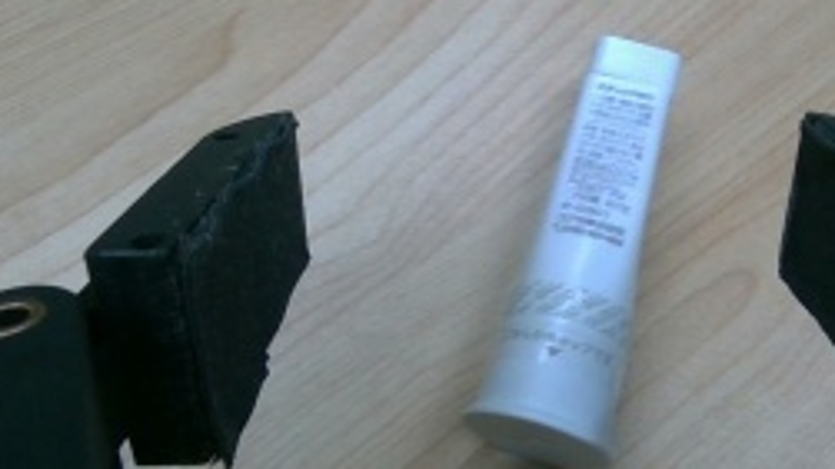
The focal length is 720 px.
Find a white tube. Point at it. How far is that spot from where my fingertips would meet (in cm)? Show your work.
Where the fingertips would meet: pixel (560, 192), depth ≈ 11.2 cm
White tube: pixel (590, 257), depth ≈ 13.0 cm
Forward = object depth - fingertip depth = 13.0 - 11.2 = 1.8 cm
Right of the fingertips ≈ 0.7 cm
Down from the fingertips ≈ 1.2 cm
Straight-line distance = √(forward² + right² + down²) = √(1.8² + 0.7² + 1.2²) = 2.3 cm
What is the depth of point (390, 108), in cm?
17.4
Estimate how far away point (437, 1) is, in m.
0.191
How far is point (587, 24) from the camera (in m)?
0.189
